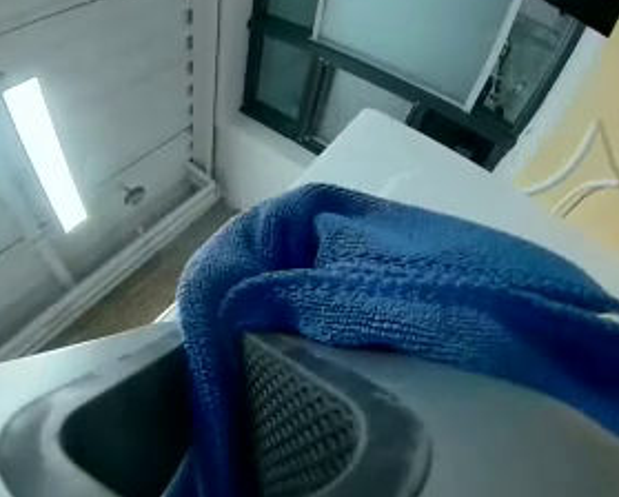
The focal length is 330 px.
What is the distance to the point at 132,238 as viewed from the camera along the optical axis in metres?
3.487

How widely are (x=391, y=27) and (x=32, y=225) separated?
2940mm

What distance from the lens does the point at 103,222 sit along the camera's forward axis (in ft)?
9.372

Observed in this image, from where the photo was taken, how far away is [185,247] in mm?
3541

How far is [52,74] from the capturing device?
1.464 metres

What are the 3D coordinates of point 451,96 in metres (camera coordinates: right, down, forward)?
(1.065, -1.021, 2.254)

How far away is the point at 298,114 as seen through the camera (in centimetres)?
291.8

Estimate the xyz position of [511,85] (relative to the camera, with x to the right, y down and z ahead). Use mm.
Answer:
(1437, -1007, 2061)

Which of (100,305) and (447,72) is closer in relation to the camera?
(447,72)

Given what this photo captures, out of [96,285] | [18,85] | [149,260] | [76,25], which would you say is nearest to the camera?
[18,85]

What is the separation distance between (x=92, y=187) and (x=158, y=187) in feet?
3.090

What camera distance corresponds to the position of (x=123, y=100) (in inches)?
84.16

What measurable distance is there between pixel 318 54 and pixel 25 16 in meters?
2.078

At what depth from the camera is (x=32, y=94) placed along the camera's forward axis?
3.775ft

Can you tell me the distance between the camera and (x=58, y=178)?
1.645 metres

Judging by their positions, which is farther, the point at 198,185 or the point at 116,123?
the point at 198,185

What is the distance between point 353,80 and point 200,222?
7.569 ft
